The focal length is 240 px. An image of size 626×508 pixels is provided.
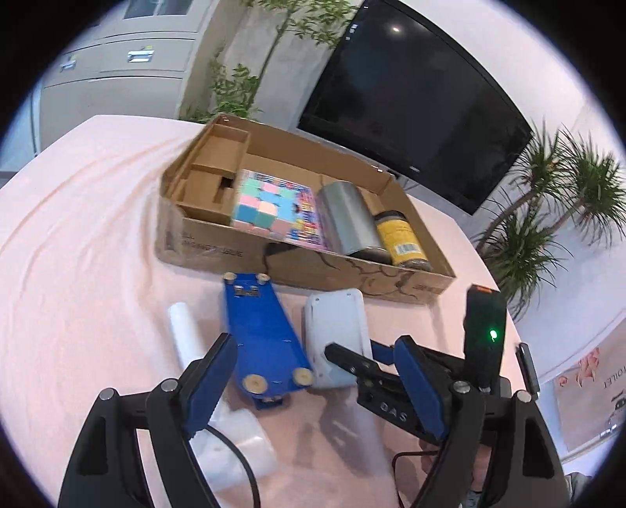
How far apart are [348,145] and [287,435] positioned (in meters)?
0.946

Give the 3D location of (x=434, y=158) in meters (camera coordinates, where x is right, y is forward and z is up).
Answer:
(0.537, 0.901, 0.487)

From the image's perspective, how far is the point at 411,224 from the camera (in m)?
0.459

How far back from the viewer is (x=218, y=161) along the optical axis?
32.8 cm

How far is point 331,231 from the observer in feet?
1.049

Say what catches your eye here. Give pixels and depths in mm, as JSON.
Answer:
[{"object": "dark screen", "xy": [411, 102], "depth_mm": 713}, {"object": "pastel cube", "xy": [262, 211], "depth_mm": 218}, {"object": "white tube", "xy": [184, 332], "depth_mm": 174}, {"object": "metal cylinder", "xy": [348, 219], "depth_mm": 316}, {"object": "yellow-labelled jar", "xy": [403, 238], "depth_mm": 329}]

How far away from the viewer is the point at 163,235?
0.221m

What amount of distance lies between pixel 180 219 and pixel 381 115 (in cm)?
86.8

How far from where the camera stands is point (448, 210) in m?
1.292

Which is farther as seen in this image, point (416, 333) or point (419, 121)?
point (419, 121)

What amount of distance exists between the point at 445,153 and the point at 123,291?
3.839 ft

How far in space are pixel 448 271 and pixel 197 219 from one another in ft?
1.228

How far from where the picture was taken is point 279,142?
0.469 metres

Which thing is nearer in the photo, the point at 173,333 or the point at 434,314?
the point at 173,333

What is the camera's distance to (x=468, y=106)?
0.689 meters

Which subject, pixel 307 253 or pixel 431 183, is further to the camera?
pixel 431 183

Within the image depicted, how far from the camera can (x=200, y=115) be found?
2.478 feet

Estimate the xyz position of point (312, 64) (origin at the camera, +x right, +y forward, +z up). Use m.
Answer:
(-0.005, 0.774, 0.889)
